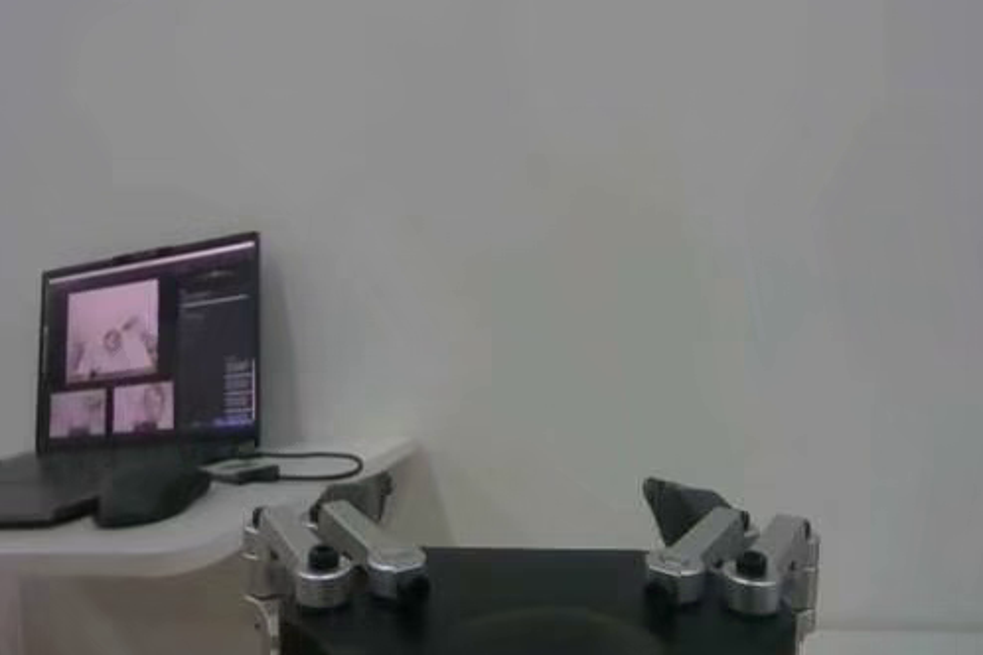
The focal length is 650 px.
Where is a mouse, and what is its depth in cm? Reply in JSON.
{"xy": [151, 492], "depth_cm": 47.2}
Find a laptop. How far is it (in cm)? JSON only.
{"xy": [147, 401], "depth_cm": 76.3}
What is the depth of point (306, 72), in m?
0.76
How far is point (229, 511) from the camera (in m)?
0.47
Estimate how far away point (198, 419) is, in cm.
73.7
